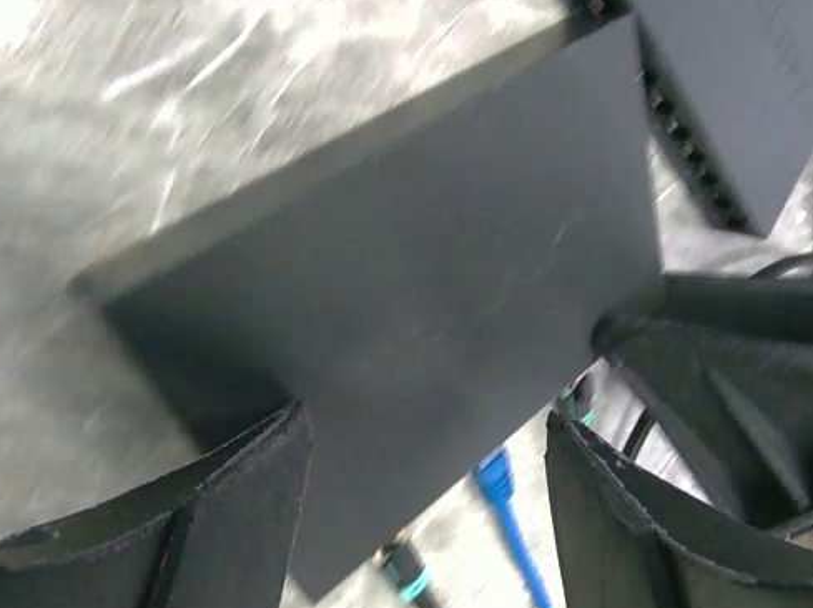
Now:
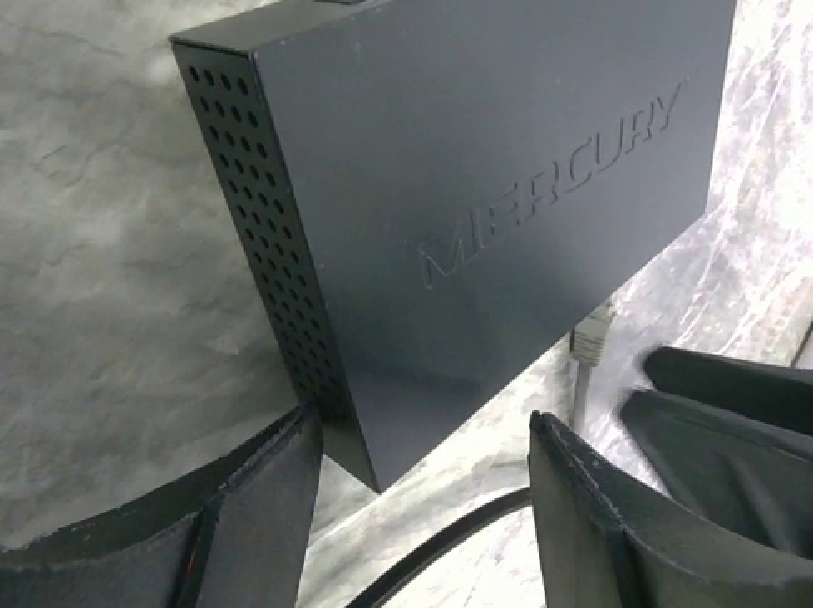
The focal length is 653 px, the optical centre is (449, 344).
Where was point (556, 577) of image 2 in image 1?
on the gripper
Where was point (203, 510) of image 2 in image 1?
on the gripper
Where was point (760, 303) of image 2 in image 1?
out of view
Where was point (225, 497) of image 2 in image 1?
on the gripper
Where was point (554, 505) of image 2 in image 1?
on the gripper
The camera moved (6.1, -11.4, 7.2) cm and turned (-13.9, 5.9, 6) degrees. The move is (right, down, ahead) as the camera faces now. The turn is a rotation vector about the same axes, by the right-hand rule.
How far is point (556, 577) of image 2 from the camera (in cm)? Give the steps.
Same point in image 1: it moves with the camera, so can't triangulate
Depth by eye ~ 11.4 cm
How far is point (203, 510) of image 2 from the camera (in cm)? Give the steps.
Same point in image 1: it moves with the camera, so can't triangulate
Depth by eye ~ 8.7 cm
